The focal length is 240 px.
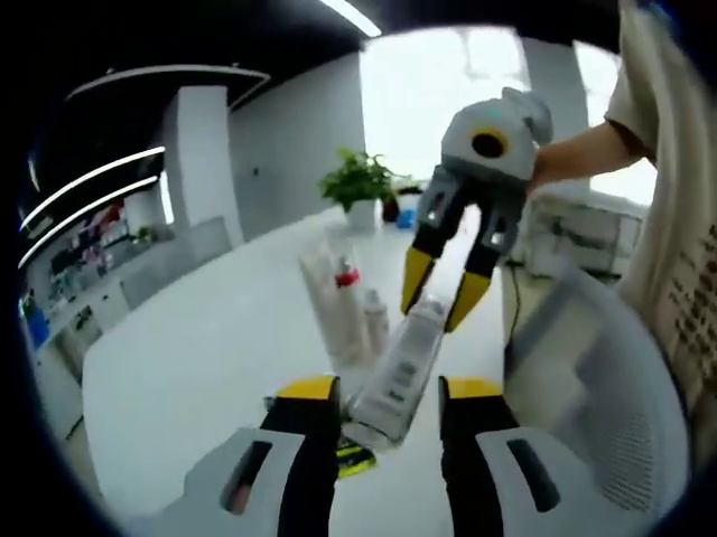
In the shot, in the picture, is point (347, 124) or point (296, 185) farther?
point (296, 185)

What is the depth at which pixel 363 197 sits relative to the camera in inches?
39.03

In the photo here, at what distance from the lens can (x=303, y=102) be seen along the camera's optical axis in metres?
2.143

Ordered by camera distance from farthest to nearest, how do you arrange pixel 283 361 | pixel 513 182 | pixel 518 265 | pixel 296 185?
pixel 296 185
pixel 518 265
pixel 283 361
pixel 513 182

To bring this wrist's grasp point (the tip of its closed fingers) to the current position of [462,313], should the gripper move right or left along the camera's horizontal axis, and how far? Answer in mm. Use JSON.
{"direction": "right", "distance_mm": 60}

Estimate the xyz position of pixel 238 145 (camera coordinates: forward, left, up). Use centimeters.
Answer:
(260.3, 207.5, 186.7)

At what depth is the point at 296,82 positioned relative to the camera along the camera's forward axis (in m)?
2.026

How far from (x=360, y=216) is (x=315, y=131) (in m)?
1.982

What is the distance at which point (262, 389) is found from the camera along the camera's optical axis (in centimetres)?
29.8

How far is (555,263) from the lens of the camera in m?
1.743

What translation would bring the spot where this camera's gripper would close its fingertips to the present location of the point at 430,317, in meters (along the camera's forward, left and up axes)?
(0.031, -0.036, 0.022)

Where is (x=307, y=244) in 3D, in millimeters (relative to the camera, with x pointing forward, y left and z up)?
(934, 302, 125)

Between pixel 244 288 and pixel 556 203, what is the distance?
2.243 meters

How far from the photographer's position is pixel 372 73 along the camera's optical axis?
1821 mm

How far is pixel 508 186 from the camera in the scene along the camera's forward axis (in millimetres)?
170

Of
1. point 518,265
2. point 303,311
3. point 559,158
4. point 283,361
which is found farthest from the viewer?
point 518,265

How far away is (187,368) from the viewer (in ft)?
1.058

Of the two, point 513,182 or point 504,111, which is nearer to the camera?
point 504,111

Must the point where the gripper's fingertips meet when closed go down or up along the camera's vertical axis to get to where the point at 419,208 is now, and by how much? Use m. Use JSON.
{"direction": "up", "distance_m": 0.104}

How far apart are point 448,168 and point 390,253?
0.568 metres

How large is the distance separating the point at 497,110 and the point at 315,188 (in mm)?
2802

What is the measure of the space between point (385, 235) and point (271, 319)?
1.925 ft

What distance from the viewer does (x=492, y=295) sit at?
47.2 cm

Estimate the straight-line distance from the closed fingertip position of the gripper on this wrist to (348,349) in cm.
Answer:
23.0

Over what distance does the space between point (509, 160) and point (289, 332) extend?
17.26 inches

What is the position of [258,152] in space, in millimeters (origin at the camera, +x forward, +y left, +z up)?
(2581, 1660, 1647)

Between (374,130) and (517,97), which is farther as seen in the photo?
(374,130)
